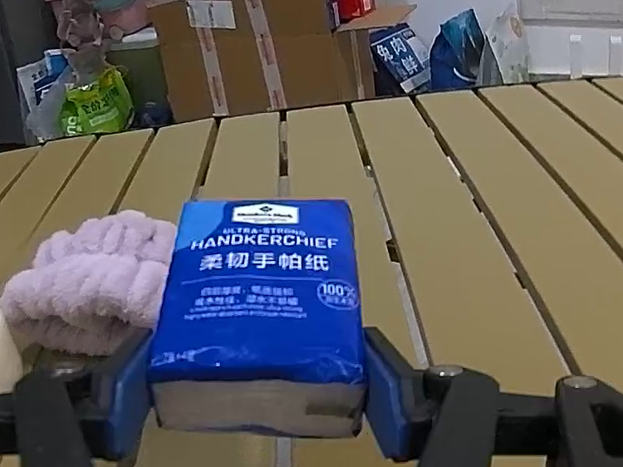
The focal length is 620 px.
**The blue tissue pack: how wide in cm? Just the number.**
4.5

**The blue tissue pack — depth in cm? Just the number.**
13.9

